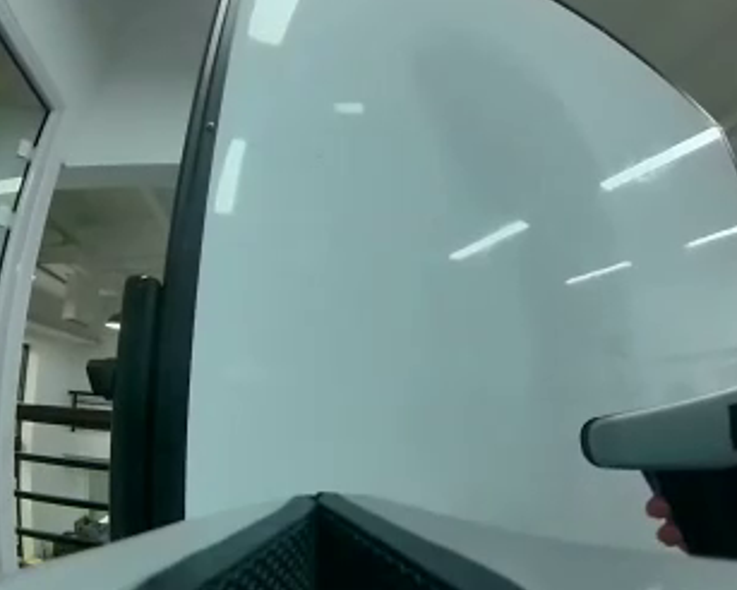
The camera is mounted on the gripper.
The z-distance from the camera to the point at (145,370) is 16.4 cm.
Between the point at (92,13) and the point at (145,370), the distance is 221.5 cm.
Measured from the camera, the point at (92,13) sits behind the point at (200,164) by 104.3 cm.
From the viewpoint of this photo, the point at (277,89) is 25.2 cm away.
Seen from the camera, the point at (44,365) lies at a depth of 295.7 cm.
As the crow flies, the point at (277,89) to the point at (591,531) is 44.7 cm.
